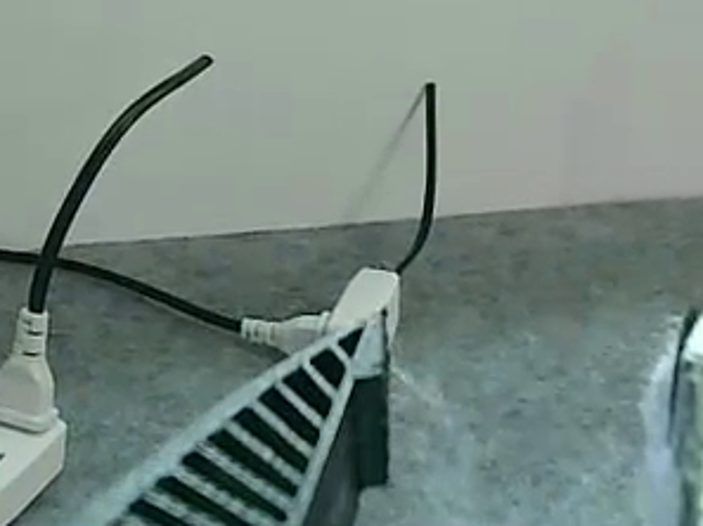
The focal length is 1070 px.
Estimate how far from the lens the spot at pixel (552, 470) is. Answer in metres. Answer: Approx. 0.420 metres
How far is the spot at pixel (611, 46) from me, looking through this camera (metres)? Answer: Approx. 0.574 metres
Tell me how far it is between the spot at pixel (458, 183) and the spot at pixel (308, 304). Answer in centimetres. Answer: Approx. 12.9 centimetres
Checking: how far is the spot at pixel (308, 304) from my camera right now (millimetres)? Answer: Approx. 499 millimetres
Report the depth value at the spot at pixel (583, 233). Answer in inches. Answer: Approx. 23.8 inches
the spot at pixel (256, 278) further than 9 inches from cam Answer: Yes
